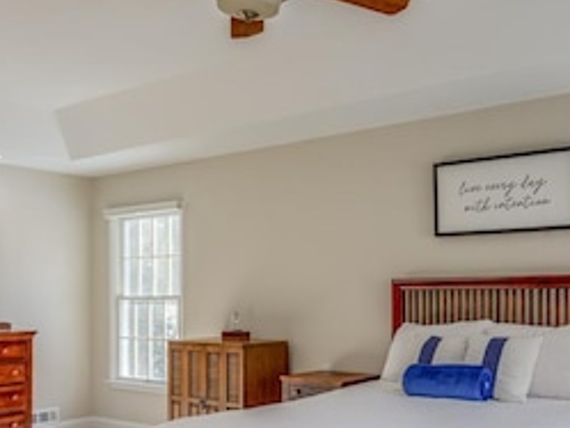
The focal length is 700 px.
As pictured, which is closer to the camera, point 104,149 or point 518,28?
point 518,28

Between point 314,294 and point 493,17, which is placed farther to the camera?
point 314,294

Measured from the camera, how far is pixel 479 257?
4.27 meters

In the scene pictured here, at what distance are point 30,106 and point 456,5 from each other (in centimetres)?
354

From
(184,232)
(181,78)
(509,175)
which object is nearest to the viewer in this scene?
(509,175)

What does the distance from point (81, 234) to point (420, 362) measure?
4159 mm

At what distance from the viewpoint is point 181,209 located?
616 cm

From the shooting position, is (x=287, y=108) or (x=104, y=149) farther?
(x=104, y=149)

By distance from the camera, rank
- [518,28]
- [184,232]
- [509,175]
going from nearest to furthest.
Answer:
[518,28], [509,175], [184,232]

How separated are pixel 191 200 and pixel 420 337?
109 inches

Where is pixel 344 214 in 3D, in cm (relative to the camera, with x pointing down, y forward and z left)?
(1, 504, -44)

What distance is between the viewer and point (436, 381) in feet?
11.3

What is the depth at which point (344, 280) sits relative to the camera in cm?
499

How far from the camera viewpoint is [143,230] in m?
6.64

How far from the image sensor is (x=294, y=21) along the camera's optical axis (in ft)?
13.3

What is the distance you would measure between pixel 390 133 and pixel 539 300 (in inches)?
62.1

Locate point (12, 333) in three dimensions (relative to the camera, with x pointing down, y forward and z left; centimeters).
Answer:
(96, 572, 211)

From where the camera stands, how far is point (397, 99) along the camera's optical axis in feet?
13.8

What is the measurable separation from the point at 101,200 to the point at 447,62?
4.10 metres

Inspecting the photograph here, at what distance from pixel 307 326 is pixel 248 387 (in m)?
0.65

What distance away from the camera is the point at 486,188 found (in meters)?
4.24

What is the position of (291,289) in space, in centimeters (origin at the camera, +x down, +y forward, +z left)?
(59, 533, -7)

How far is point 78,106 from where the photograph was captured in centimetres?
580
